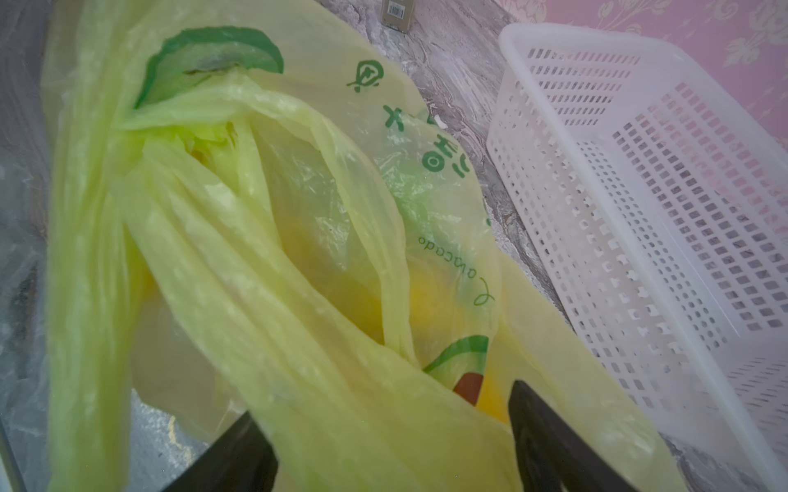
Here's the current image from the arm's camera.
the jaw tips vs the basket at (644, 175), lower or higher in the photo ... lower
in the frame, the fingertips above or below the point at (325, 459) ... above
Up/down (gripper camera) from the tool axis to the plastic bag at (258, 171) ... up
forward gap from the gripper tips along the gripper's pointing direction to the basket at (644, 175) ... 27.7 centimeters
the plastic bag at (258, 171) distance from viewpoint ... 8.8 centimeters
